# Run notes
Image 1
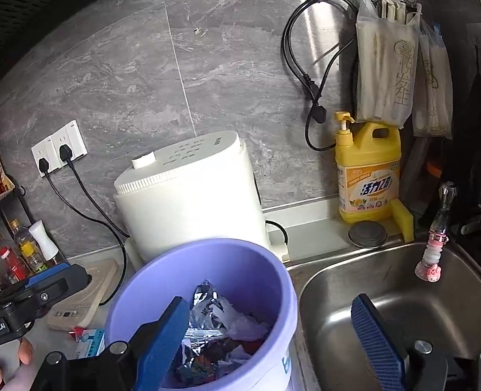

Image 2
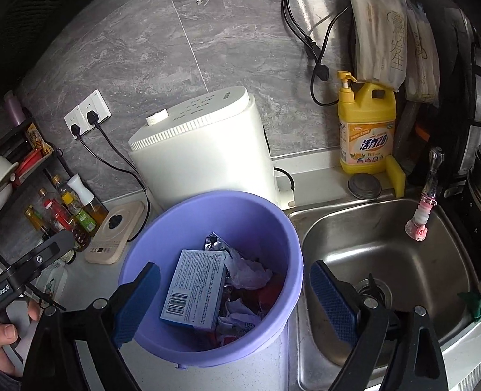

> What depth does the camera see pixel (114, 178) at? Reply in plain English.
That's 54.7 centimeters.
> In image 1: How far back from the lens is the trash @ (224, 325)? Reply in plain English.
Looks like 26.5 centimeters.
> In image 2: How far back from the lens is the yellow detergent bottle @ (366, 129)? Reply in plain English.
That's 34.3 centimeters.
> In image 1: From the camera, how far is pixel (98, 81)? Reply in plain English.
Somewhere near 43.4 centimeters.
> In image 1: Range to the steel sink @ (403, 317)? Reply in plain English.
Depth: 41.0 centimeters.
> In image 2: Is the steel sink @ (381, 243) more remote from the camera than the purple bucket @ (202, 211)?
yes
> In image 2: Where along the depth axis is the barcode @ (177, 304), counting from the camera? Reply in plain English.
20.1 centimeters, roughly.
